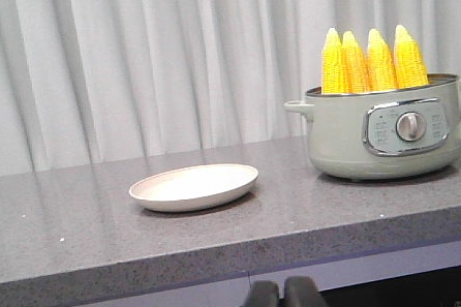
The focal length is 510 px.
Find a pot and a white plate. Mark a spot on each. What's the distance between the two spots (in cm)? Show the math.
Pot: at (395, 133), depth: about 70.0 cm
White plate: at (202, 186), depth: about 82.9 cm
Gap across the image: about 29.0 cm
Depth gap = 82.9 - 70.0 = 12.9 cm
Straight-line distance = sqrt(gap across the image^2 + depth gap^2) = sqrt(29.0^2 + 12.9^2) = 31.7 cm
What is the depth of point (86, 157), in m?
1.170
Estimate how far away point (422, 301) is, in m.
0.666
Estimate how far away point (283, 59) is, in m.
1.186
